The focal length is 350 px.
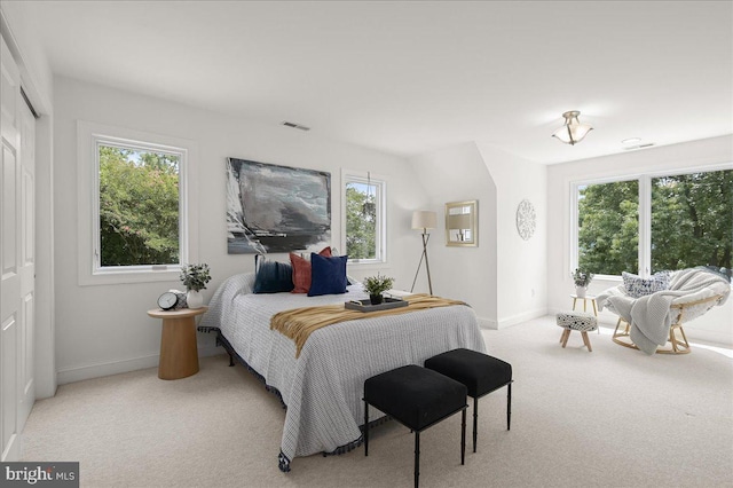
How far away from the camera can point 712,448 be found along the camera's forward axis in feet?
6.92

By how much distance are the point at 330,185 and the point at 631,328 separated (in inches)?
153

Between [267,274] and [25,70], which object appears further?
[267,274]

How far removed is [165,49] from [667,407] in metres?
4.51

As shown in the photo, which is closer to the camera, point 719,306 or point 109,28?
point 109,28

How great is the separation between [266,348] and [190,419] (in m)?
0.67

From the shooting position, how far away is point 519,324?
5188 millimetres

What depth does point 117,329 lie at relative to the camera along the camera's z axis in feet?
10.4

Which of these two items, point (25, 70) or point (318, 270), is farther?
point (318, 270)

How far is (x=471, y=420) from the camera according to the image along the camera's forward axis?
7.86 ft

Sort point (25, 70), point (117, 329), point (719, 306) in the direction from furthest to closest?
point (719, 306)
point (117, 329)
point (25, 70)

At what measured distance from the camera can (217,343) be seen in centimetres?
362

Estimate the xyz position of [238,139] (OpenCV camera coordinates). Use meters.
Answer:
(-1.40, -1.15, 3.86)

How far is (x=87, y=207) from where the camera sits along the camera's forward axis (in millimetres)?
3053

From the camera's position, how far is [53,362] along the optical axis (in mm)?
2730

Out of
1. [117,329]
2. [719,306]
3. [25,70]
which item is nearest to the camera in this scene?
[25,70]

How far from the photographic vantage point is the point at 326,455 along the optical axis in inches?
78.6

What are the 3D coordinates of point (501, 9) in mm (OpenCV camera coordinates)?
(780, -1358, 2037)

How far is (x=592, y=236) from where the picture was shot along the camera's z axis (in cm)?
556

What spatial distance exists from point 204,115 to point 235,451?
314cm

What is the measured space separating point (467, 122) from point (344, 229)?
1995mm

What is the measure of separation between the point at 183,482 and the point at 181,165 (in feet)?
9.35

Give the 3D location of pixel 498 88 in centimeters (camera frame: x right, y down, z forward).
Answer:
(116, -136, 308)
